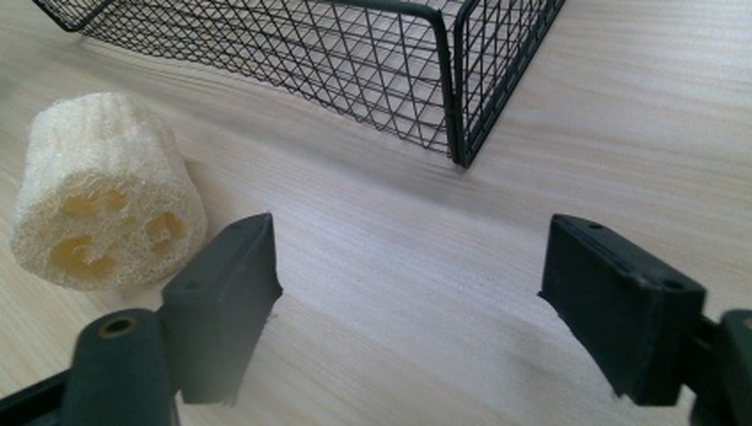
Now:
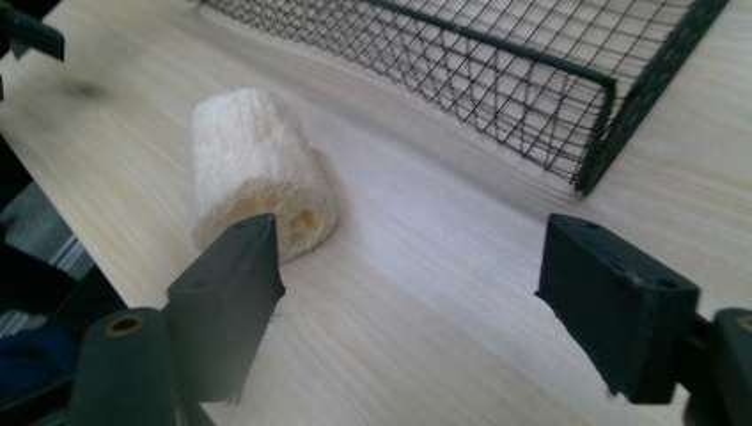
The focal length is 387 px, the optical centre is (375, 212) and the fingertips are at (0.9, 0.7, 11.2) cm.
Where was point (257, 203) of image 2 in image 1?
[92, 203]
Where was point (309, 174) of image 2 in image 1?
[164, 171]
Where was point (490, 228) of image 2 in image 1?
[374, 213]
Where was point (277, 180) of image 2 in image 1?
[115, 173]
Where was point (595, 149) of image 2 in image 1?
[451, 103]
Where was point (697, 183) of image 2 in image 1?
[567, 143]
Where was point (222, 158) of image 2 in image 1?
[52, 158]
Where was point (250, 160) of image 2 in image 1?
[83, 154]
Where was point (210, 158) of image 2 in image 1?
[41, 162]
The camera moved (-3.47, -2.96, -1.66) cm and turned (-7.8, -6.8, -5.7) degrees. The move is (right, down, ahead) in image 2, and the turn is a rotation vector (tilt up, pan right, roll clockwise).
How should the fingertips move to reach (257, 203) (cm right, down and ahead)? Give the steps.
Match in image 1: (92, 203)
Lens distortion: small
With the camera's turn undone = (92, 203) rotated by (7.8, 6.8, 5.7) degrees = (158, 128)
Disparity in x = 158 - 257 = -99 px
Pixels from centre = 158 - 375 = -217 px
Depth = (focal length * move right - pixels from centre * move ahead) / disparity = (387 * (-3.47) - (-217) * (-1.66)) / (-99) = (-1342.89 - 360.22) / (-99) = -1703.11 / (-99) = 17.2 cm
Right of the camera = (x - centre x) * depth / focal length = (257 - 375) * 17.2 / 387 = -5.2 cm
Down from the camera = (y - centre y) * depth / focal length = (203 - 212) * 17.2 / 387 = -0.4 cm
Offset = (right, down, depth) - fingertips = (-5.2, -0.4, 17.2) - (0.9, 0.7, 11.2) = (-6.1, -1.1, 6.0) cm
Between the fingers? no
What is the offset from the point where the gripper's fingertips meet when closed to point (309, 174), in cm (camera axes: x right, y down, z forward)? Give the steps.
Match in image 1: (164, 171)
Lens distortion: small
With the camera's turn undone = (164, 171) rotated by (7.8, 6.8, 5.7) degrees = (223, 102)
Disparity in x = 223 - 309 = -86 px
Pixels from centre = 223 - 375 = -152 px
Depth = (focal length * move right - pixels from centre * move ahead) / disparity = (387 * (-3.47) - (-152) * (-1.66)) / (-86) = (-1342.89 - 252.32) / (-86) = -1595.21 / (-86) = 18.5 cm
Right of the camera = (x - centre x) * depth / focal length = (309 - 375) * 18.5 / 387 = -3.2 cm
Down from the camera = (y - centre y) * depth / focal length = (174 - 212) * 18.5 / 387 = -1.8 cm
Offset = (right, down, depth) - fingertips = (-3.2, -1.8, 18.5) - (0.9, 0.7, 11.2) = (-4.1, -2.5, 7.3) cm
Between the fingers? no
